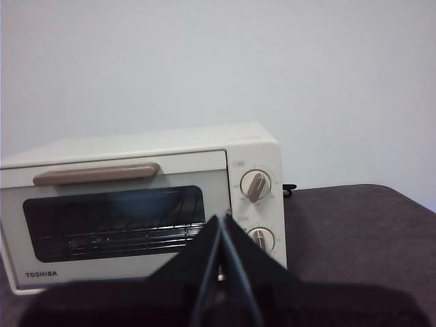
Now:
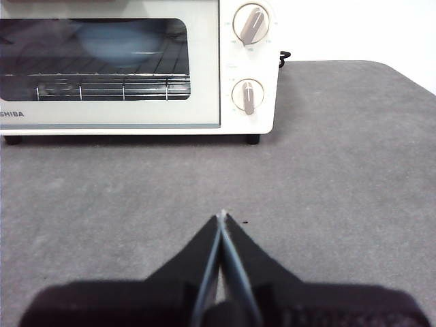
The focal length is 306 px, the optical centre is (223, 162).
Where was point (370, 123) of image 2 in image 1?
[384, 254]
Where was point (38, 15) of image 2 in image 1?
[80, 191]
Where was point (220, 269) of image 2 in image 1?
on the gripper
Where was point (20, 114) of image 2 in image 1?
[54, 273]
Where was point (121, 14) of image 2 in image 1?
[149, 186]
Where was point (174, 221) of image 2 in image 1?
out of view
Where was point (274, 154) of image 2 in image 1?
hidden
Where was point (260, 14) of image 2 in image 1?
[262, 179]
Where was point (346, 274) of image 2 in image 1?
out of view
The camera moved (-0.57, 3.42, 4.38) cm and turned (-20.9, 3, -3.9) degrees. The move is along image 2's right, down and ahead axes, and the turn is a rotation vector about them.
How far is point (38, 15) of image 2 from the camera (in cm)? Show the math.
Match in image 1: (80, 191)
Lens distortion: small
With the camera's turn undone = (80, 191) rotated by (20.9, -3, 3.9) degrees = (56, 65)
Parallax in y = 65 - 15 = 50 px
Pixels from centre = 65 - 162 = -97 px
Depth = (focal length × move down - pixels from centre × move ahead) / parallax = (306 × 3.42 - (-97) × 4.38) / 50 = (1046.52 - (-424.86)) / 50 = 1471.38 / 50 = 29.4 cm
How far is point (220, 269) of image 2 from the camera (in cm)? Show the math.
Match in image 1: it moves with the camera, so can't triangulate
Depth by eye ≈ 12.1 cm
